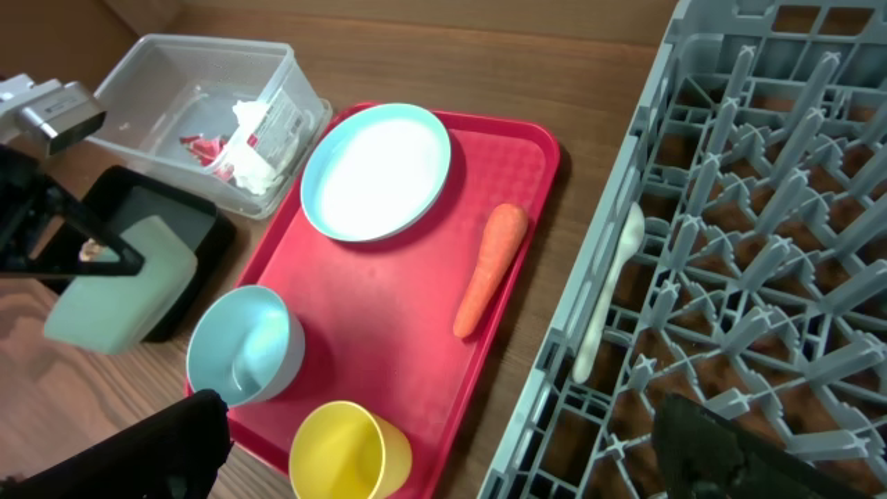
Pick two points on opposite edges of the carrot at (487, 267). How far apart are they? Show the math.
Actual size ≈ 12.9 cm
Opposite edges: (456, 335), (516, 206)
Apparent size = √((516 − 456)² + (335 − 206)²) = 142 px
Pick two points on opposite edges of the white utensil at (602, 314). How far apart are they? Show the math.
Actual size ≈ 15.0 cm
Opposite edges: (578, 383), (641, 209)
Apparent size = √((641 − 578)² + (383 − 209)²) = 185 px
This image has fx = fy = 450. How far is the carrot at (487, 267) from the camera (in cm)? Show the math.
Distance = focal length × actual size ÷ apparent size = 450 × 12.9 ÷ 142 = 40.9 cm
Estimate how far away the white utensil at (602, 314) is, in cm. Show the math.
Distance = focal length × actual size ÷ apparent size = 450 × 15.0 ÷ 185 = 36.5 cm
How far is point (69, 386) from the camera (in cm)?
53.7
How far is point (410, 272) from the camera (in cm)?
45.7
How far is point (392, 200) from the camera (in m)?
0.50
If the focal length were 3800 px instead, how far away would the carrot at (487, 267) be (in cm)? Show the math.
Distance = focal length × actual size ÷ apparent size = 3800 × 12.9 ÷ 142 = 345.2 cm
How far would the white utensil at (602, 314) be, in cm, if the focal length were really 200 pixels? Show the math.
Distance = focal length × actual size ÷ apparent size = 200 × 15.0 ÷ 185 = 16.2 cm
